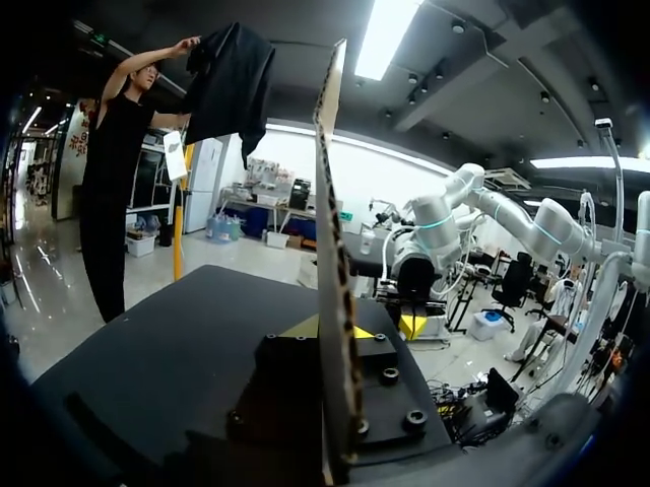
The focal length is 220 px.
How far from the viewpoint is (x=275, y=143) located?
4.67 m

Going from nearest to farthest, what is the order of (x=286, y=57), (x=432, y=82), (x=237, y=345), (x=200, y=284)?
1. (x=237, y=345)
2. (x=200, y=284)
3. (x=432, y=82)
4. (x=286, y=57)

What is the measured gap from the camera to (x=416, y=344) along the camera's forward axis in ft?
5.55

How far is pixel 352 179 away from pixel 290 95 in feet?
7.79

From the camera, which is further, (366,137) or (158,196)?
(366,137)

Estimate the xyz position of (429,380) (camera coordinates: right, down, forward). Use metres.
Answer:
(0.764, 1.068, 1.205)

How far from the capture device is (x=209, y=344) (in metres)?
0.34

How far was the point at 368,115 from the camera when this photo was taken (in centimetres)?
417.5

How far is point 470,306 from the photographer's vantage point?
2835 millimetres

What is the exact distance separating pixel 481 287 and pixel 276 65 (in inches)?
251.76

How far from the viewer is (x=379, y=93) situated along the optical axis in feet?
10.47

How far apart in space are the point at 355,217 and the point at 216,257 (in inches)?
121.76

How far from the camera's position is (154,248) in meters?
2.38

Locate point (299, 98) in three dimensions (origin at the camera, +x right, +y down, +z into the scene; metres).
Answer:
(-0.607, -3.071, 3.988)

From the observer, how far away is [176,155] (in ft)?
2.54

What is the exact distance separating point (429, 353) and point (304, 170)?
4333 mm

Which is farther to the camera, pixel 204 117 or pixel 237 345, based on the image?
pixel 204 117

